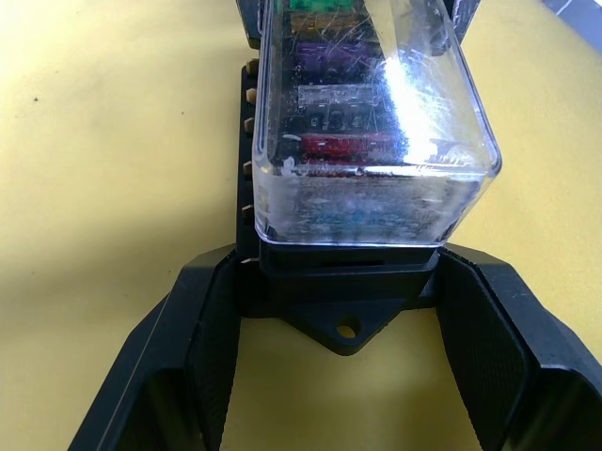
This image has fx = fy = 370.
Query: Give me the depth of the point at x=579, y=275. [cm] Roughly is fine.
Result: The depth is 10 centimeters.
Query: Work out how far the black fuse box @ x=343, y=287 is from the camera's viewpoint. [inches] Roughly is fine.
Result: Approximately 3 inches.
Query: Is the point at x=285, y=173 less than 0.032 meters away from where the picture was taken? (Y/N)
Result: N
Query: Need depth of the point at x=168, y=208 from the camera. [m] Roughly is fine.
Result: That's 0.11 meters.
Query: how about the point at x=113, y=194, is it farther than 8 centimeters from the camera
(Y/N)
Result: Y
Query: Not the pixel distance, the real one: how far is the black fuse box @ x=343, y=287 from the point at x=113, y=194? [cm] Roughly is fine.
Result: It's about 8 centimeters.
